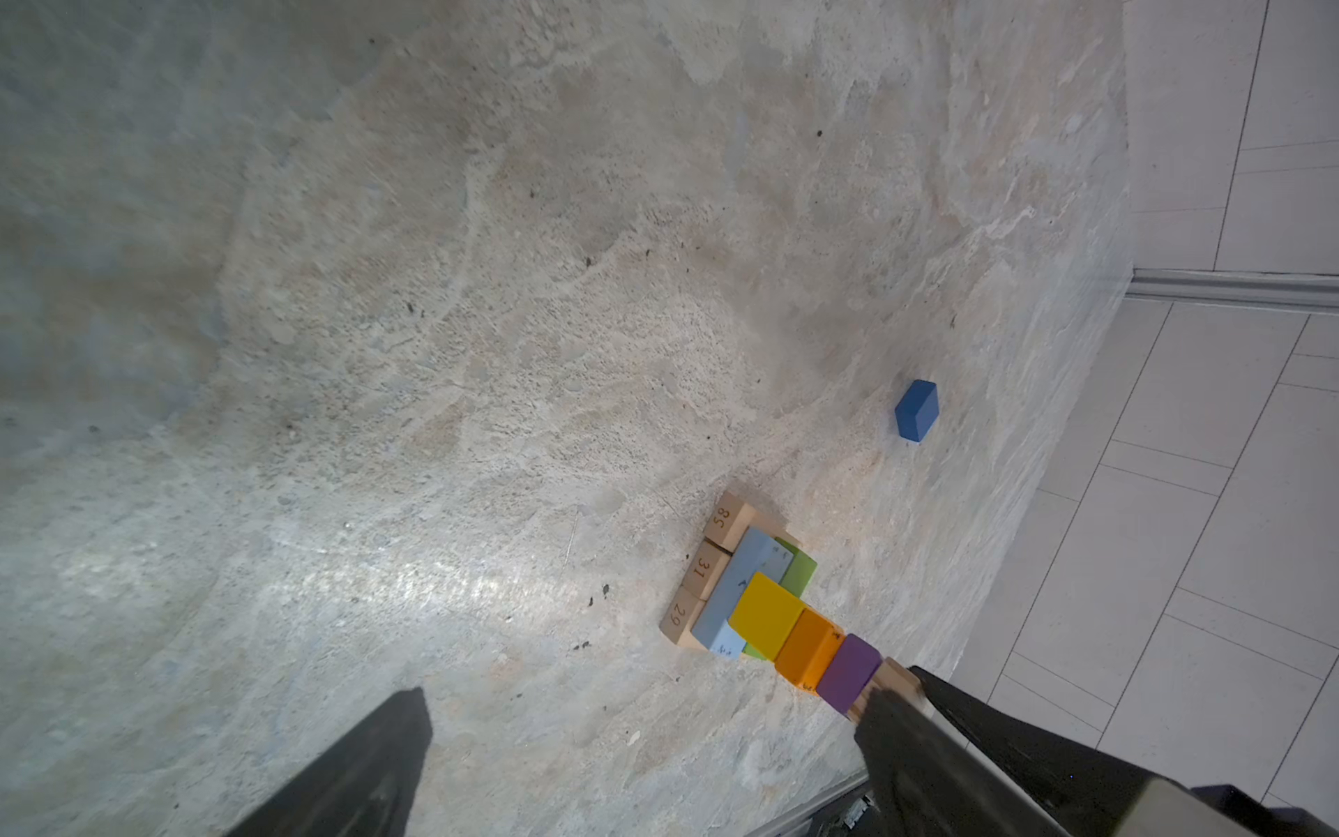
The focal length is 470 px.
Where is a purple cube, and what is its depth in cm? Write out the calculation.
Position in the image: (858, 658)
Edges: (827, 703), (867, 643)
Span in pixels = sqrt((867 - 827)**2 + (703 - 643)**2) = 72 px
Real span ~ 2.9 cm
Distance from the camera = focal length * real span / span in pixels = 470 * 2.9 / 72 = 18.9 cm
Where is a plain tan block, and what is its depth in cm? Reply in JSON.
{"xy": [685, 608], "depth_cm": 23.9}
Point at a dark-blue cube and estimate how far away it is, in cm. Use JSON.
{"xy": [918, 408], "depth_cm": 32.9}
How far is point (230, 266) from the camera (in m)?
0.109
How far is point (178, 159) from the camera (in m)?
0.099
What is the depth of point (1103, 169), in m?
0.458
